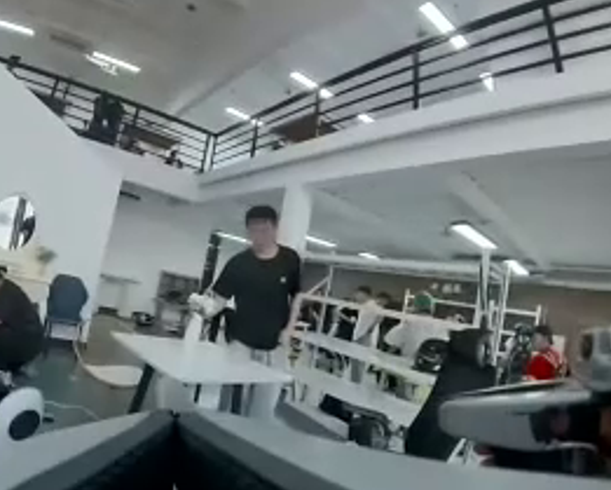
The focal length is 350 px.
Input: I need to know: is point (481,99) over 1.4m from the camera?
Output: Yes
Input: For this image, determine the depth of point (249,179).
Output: Approximately 4.91m
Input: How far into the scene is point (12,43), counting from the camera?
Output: Approximately 5.43m
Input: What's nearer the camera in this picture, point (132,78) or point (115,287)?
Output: Point (115,287)
